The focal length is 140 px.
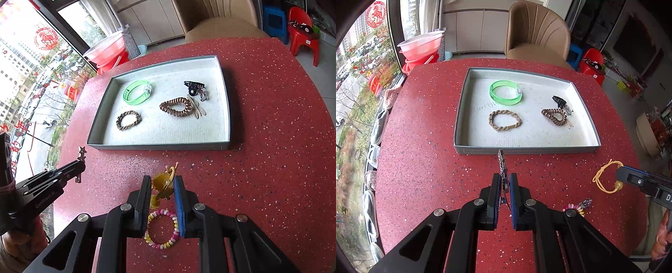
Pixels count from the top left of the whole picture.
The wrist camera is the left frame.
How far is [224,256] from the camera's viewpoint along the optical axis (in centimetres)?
3.9

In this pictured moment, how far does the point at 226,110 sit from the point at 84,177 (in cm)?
35.7

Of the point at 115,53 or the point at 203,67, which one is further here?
the point at 115,53

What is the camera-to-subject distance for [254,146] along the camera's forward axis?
0.687 ft

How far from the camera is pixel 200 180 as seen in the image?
219 millimetres

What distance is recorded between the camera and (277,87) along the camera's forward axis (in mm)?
234

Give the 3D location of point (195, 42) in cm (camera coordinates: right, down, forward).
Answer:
(9.4, -30.9, 38.4)

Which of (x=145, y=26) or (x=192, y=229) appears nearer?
(x=192, y=229)

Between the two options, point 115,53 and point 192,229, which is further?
point 115,53

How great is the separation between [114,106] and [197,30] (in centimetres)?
68.8

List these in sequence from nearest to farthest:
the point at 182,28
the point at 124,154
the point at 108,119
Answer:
the point at 124,154
the point at 108,119
the point at 182,28

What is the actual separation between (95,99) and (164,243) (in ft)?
1.520

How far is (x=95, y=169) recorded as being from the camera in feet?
0.995

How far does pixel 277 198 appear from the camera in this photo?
0.524ft

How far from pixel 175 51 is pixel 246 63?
0.223m

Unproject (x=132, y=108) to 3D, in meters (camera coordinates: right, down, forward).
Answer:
(-0.086, -0.070, 0.334)

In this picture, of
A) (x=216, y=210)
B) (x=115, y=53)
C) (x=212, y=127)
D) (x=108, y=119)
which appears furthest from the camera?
(x=115, y=53)

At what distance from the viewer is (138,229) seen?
0.061 m

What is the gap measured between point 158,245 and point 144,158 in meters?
0.168

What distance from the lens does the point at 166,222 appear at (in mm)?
206

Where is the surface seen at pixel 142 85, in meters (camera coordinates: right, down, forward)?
(-0.068, -0.138, 0.358)

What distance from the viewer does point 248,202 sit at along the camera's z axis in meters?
0.177

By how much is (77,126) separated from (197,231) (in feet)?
1.559
